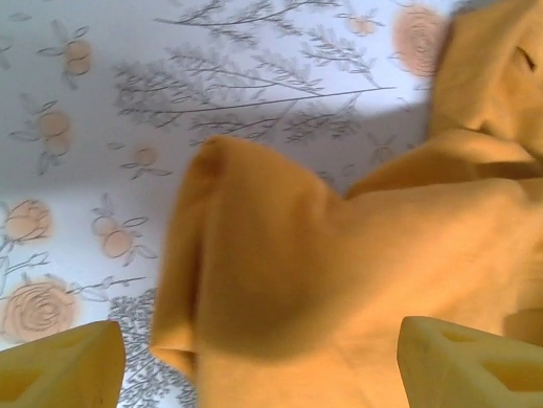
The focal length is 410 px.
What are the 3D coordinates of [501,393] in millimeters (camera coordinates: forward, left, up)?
(63, -34, -28)

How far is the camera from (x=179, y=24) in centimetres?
19.9

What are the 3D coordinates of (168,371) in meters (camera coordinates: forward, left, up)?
(0.189, 0.048, -0.078)

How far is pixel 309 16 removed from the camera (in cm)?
22.4

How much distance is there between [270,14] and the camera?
0.216 meters

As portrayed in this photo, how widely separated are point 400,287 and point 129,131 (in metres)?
0.136

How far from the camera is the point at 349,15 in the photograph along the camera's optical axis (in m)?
0.233

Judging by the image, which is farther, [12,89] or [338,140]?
[338,140]

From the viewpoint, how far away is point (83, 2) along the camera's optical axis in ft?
0.605

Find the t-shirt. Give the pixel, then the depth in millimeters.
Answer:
(334, 282), 130 millimeters

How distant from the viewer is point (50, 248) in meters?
0.175

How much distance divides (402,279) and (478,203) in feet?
0.179

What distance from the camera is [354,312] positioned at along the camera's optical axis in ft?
0.424

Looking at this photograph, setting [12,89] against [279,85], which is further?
[279,85]

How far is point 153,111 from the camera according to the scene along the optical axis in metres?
0.193

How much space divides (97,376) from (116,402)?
0.049 ft

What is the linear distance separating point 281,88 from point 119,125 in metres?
0.086

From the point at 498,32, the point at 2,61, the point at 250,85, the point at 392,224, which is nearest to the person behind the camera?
the point at 392,224
